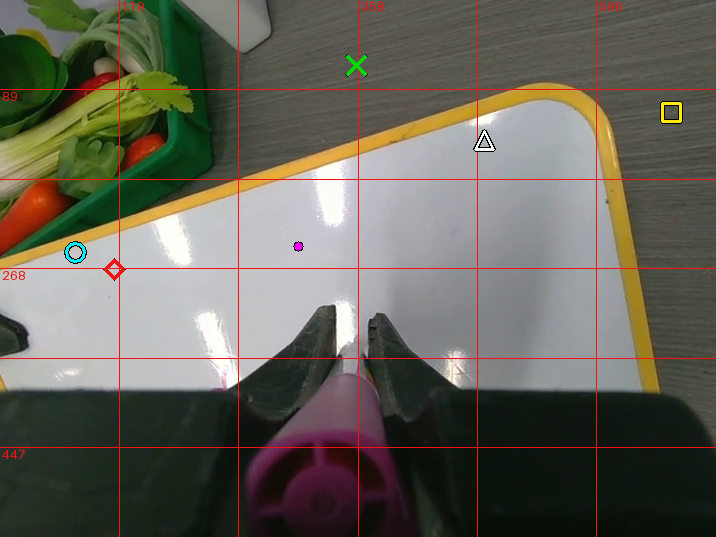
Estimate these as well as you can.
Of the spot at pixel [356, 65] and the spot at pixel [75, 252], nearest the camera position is the spot at pixel [75, 252].
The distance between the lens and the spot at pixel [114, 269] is 226 millimeters.
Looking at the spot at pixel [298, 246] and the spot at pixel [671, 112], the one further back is the spot at pixel [671, 112].
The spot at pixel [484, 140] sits 164 millimeters from the camera.
